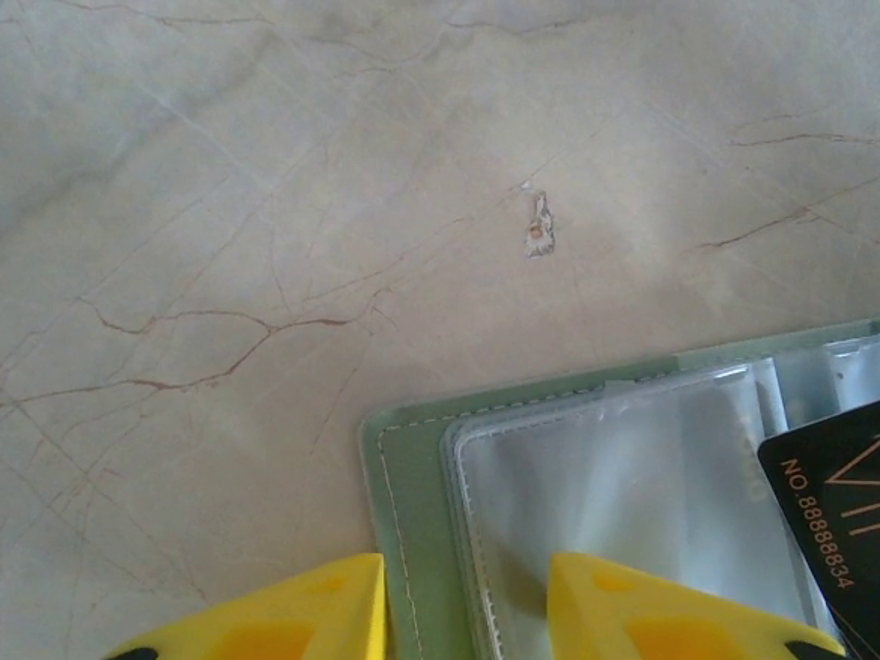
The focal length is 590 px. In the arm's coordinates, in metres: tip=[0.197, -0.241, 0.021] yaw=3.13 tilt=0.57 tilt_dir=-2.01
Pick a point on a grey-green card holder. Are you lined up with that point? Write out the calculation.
Grey-green card holder: pixel (396, 496)
Where the gripper would land: (460, 577)
Offset right in the picture ≈ -0.010 m
Offset up in the picture ≈ 0.013 m
Picture right, in the arm's axes = (cos(yaw), sin(yaw)) = (cos(3.13), sin(3.13)) = (-1.000, 0.012)
Picture up, in the arm's axes = (-sin(yaw), cos(yaw)) = (-0.012, -1.000)
Move = offset right × picture right + offset up × picture up = -0.010 × (-1.000, 0.012) + 0.013 × (-0.012, -1.000) = (0.010, -0.013) m
Target = tip + move = (0.197, -0.241) + (0.010, -0.013) = (0.207, -0.254) m
Length of the move = √(0.010² + (-0.013)²) = 0.016 m
Lined up (within 0.02 m)? 0.016 < 0.02, so yes
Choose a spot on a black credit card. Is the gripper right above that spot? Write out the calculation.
Black credit card: pixel (877, 526)
Where the gripper would land: (460, 577)
Offset right in the picture ≈ 0.066 m
Offset up in the picture ≈ 0.008 m
Picture right, in the arm's axes = (cos(yaw), sin(yaw)) = (cos(3.13), sin(3.13)) = (-1.000, 0.012)
Picture up, in the arm's axes = (-sin(yaw), cos(yaw)) = (-0.012, -1.000)
Move = offset right × picture right + offset up × picture up = 0.066 × (-1.000, 0.012) + 0.008 × (-0.012, -1.000) = (-0.066, -0.007) m
Target = tip + move = (0.197, -0.241) + (-0.066, -0.007) = (0.131, -0.248) m
Length of the move = √((-0.066)² + (-0.007)²) = 0.066 m
Lined up (within 0.02 m)? 0.066 ≥ 0.02, so no
